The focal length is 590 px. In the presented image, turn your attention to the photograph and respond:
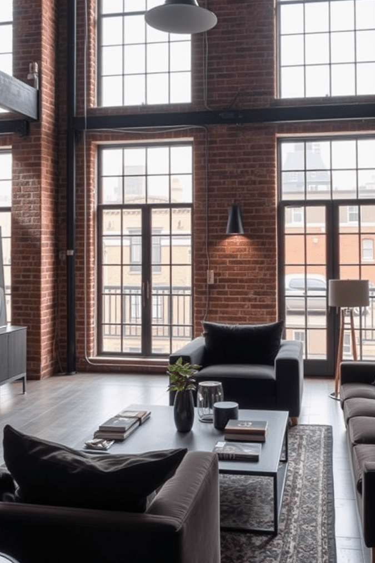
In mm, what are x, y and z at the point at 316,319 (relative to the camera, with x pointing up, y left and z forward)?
(-462, -1585, 7196)

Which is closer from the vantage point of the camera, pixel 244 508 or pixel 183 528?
pixel 183 528

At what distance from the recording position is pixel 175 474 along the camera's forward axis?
243 cm

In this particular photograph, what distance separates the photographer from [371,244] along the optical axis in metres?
6.99

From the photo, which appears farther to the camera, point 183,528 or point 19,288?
point 19,288

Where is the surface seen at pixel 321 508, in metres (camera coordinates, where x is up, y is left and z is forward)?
(-1.36, -0.81, 3.62)

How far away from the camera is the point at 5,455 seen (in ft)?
7.27

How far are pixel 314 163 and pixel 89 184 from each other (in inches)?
114

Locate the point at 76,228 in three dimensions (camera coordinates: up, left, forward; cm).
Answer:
(69, 144, 766)

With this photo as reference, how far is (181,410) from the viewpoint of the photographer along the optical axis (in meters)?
3.85

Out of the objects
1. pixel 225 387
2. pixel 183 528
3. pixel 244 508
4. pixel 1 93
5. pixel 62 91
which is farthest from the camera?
pixel 62 91

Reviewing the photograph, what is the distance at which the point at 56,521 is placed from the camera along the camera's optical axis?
205 centimetres

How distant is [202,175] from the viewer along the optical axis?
23.8 ft

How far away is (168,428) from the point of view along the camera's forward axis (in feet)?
13.0

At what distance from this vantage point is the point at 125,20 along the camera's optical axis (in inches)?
300

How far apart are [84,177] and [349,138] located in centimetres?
340

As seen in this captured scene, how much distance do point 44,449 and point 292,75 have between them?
6.13 m

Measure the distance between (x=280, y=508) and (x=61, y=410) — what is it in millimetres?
2897

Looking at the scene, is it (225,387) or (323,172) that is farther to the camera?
(323,172)

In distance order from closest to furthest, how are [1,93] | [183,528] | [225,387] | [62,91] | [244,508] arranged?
1. [183,528]
2. [244,508]
3. [225,387]
4. [1,93]
5. [62,91]

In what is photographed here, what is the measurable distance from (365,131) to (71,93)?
12.3 ft

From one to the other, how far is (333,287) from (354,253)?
1.29 metres

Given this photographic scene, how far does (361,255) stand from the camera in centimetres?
703
